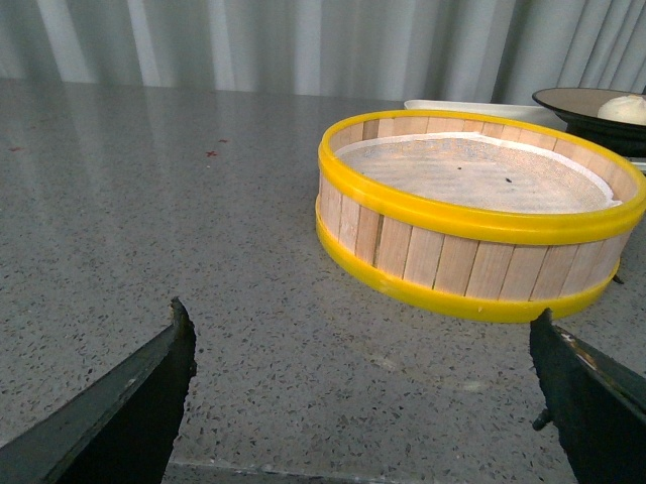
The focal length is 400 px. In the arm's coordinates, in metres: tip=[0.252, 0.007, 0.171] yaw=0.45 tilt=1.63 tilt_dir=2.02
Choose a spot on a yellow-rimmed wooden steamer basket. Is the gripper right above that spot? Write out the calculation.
Yellow-rimmed wooden steamer basket: at (471, 262)
Spot straight below the gripper: below the image
Offset right in the image ≈ 0.070 m
Offset up in the image ≈ 0.104 m
Image right, in the arm's axes = (cos(yaw), sin(yaw)) = (cos(0.45), sin(0.45)) = (0.900, 0.435)
Image up, in the arm's axes = (-sin(yaw), cos(yaw)) = (-0.435, 0.900)
Move = offset right · image right + offset up · image up = 0.070 · (0.900, 0.435) + 0.104 · (-0.435, 0.900) = (0.018, 0.124) m
Goal = tip + move = (0.252, 0.007) + (0.018, 0.124) = (0.270, 0.131) m
Length of the move = √(0.018² + 0.124²) = 0.125 m
Lined up (within 0.02 m)? 0.125 ≥ 0.02, so no
